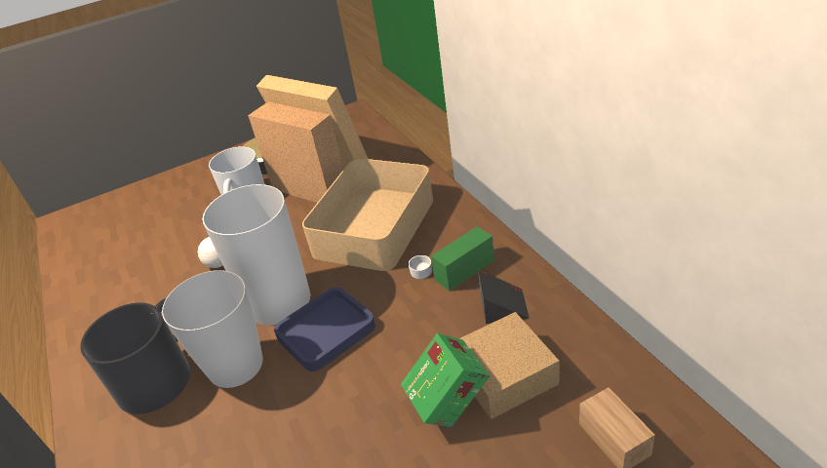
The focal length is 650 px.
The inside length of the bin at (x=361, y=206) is 17 centimetres.
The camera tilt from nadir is 51°.
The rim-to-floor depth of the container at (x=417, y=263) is 1 centimetre.
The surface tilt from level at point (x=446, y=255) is 0°.
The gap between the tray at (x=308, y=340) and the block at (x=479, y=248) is 10 centimetres.
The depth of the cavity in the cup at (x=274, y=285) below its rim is 15 centimetres.
